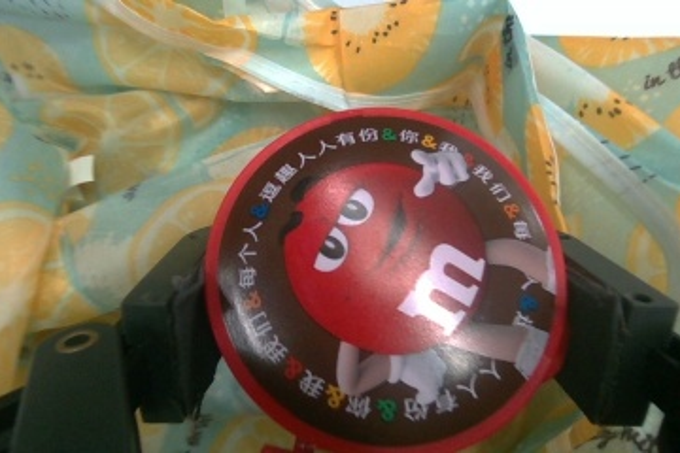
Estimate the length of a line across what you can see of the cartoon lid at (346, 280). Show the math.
Actual span ≈ 5.4 cm
Edges: (206, 280), (563, 280)
Span in pixels = 563 - 206 = 357 px
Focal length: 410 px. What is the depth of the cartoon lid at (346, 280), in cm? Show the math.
Distance = focal length * actual span / span in pixels = 410 * 5.4 / 357 = 6.2 cm
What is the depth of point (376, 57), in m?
0.120
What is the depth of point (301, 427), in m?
0.056
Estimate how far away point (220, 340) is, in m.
0.060
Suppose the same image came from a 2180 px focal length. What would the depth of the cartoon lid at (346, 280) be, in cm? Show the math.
Distance = focal length * actual span / span in pixels = 2180 * 5.4 / 357 = 33.0 cm
